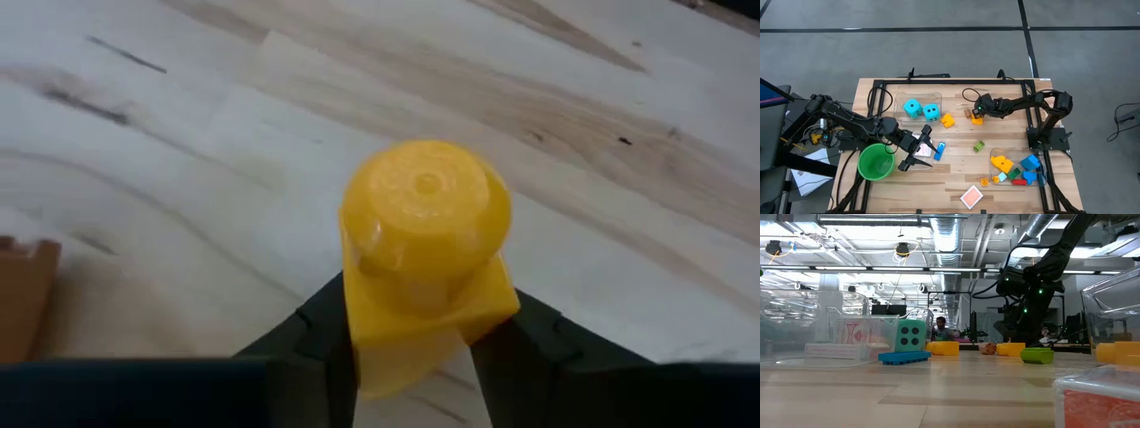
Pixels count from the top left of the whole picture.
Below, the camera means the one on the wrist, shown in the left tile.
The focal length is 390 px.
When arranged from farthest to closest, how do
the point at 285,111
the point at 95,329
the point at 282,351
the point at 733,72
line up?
the point at 733,72, the point at 285,111, the point at 95,329, the point at 282,351

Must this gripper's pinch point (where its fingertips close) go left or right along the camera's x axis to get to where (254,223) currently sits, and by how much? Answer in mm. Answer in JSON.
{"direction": "left", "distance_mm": 48}

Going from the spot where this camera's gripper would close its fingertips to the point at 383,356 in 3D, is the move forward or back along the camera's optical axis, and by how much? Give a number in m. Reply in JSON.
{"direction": "back", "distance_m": 0.032}

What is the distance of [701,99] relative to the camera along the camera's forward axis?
0.143 m

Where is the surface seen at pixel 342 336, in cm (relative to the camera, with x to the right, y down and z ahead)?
(-0.6, 2.1, 6.8)

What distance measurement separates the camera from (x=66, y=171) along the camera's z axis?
0.114 meters

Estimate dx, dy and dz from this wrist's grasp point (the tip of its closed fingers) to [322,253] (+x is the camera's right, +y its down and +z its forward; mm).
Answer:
(-27, -7, 6)

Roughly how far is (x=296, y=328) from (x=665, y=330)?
0.381ft

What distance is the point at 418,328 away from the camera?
71mm

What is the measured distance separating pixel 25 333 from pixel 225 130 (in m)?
0.074

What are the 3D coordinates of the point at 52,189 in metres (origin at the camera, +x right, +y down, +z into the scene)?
(-0.096, -0.007, 0.112)

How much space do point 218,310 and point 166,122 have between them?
6.2 centimetres

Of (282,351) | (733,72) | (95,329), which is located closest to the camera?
(282,351)

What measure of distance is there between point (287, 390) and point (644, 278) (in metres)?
0.125

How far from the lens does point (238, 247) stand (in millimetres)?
113

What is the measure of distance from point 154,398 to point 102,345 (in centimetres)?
8.7

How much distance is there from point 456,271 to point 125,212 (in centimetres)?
10.1

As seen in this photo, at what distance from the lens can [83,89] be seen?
0.398ft

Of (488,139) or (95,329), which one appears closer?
(95,329)

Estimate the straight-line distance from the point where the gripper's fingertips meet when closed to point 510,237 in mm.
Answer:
35

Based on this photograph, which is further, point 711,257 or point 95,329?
point 711,257

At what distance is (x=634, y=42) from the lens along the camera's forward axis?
0.147m

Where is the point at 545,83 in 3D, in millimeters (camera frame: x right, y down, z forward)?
(60, -47, 138)

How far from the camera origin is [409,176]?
0.212 feet

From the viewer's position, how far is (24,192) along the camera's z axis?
111 mm

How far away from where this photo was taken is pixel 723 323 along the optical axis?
12.1 cm

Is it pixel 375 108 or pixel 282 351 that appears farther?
pixel 375 108
